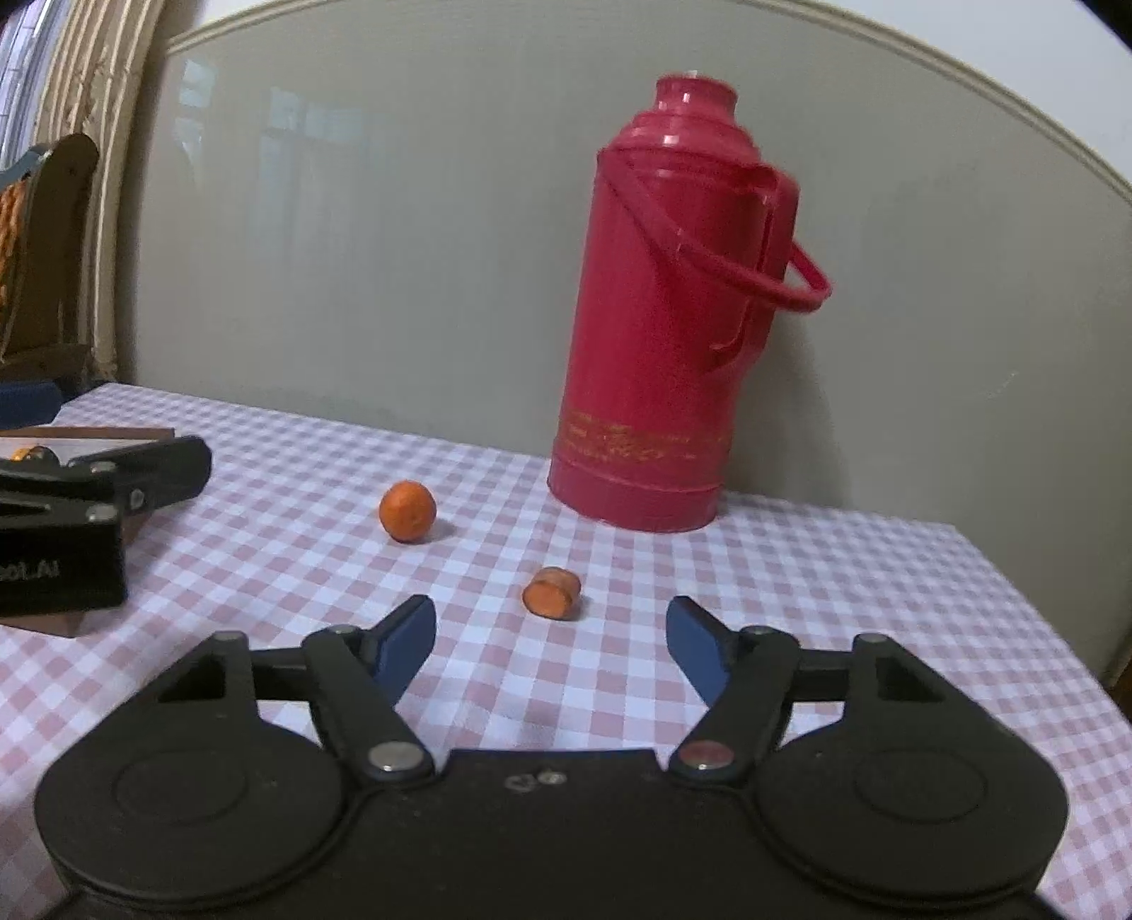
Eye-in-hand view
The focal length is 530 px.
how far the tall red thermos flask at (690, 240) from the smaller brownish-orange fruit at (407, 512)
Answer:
approximately 239 millimetres
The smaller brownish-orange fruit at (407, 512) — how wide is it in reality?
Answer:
approximately 38 millimetres
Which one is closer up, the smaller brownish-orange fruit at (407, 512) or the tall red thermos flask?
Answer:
the tall red thermos flask
